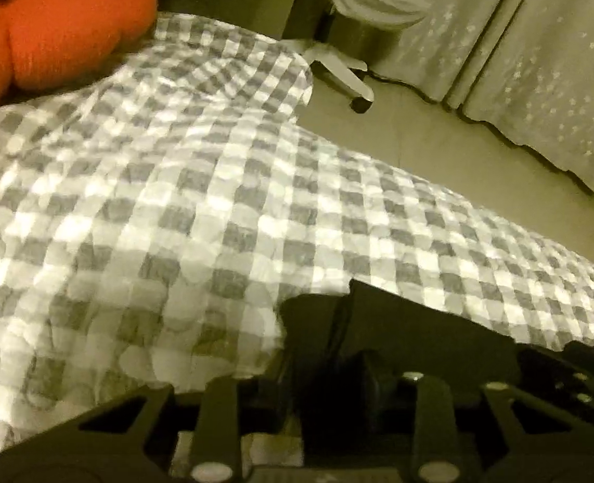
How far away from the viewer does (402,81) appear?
1.626 meters

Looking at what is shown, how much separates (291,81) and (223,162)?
0.261 m

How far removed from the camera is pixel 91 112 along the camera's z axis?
0.259 metres

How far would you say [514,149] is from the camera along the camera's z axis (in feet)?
5.451

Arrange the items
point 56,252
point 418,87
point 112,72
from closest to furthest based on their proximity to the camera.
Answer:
point 56,252 < point 112,72 < point 418,87

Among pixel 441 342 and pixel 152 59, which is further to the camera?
pixel 152 59

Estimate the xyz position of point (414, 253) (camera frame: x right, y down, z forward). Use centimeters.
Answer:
(7.7, 0.8, 24.6)

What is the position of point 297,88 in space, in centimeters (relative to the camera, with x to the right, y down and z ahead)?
(-0.1, -18.9, 45.4)

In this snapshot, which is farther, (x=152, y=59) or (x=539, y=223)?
(x=539, y=223)

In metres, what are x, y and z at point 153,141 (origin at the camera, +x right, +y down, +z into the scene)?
(-0.101, -0.071, 0.254)

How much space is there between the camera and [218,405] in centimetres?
8.0

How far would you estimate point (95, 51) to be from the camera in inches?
10.76

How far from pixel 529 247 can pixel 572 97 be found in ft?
5.427

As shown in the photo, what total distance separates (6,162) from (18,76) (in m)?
0.090

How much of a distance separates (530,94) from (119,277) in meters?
1.848

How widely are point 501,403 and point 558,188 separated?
1.938m

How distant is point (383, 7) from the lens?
0.996 meters

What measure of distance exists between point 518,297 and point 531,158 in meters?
1.823

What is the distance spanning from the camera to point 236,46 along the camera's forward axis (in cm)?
43.5

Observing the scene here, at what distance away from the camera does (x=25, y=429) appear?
0.108 metres

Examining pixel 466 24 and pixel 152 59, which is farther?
pixel 466 24

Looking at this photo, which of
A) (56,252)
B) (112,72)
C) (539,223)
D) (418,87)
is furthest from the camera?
(418,87)

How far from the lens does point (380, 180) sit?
0.985 ft
